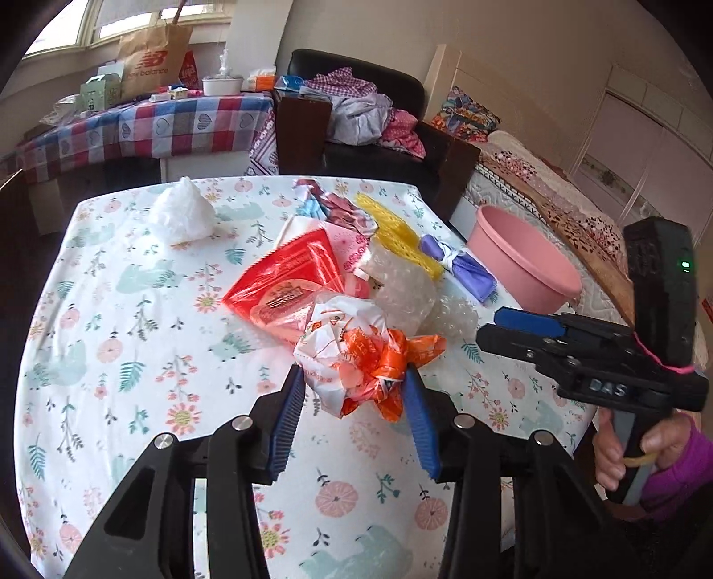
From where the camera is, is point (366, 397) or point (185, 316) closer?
point (366, 397)

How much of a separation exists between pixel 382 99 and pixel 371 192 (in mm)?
1008

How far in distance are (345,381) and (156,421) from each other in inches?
4.72

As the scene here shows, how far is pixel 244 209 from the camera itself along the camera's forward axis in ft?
0.94

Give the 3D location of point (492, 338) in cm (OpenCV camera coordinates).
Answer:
(8.9, 2.3, 16.1)

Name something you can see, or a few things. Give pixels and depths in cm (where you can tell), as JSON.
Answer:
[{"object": "floral tablecloth", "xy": [112, 356]}, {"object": "bubble wrap", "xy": [401, 289], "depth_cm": 19.2}, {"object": "white plastic ball", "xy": [180, 214], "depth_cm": 19.7}, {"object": "red snack bag", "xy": [285, 285], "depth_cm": 17.9}, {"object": "orange-and-white wrapper", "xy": [356, 356], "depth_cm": 11.6}]

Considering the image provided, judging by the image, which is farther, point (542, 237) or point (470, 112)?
point (470, 112)

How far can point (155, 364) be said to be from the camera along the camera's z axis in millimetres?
144

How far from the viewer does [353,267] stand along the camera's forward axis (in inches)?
8.94

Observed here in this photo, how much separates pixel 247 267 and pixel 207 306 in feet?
0.18

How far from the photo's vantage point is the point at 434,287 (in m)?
0.20

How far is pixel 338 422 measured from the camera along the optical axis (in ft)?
0.52

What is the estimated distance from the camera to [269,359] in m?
0.18

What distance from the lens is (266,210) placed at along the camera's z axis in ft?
0.97

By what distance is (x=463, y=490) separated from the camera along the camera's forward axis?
0.05m

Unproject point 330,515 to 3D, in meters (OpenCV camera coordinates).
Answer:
(-0.013, 0.114, 0.115)

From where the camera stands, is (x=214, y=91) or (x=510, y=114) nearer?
(x=214, y=91)

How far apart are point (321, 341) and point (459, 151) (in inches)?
49.03
